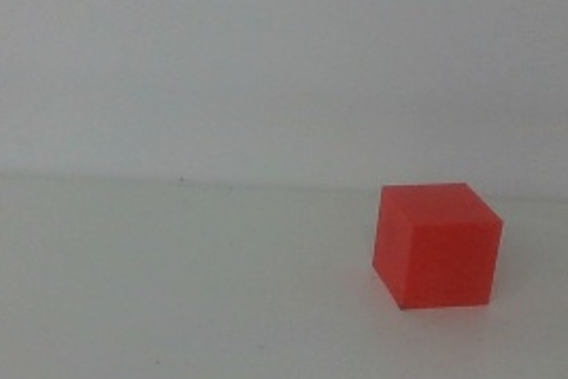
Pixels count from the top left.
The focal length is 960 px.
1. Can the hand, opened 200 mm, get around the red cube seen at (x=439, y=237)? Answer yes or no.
yes
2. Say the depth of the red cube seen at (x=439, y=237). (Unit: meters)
0.511
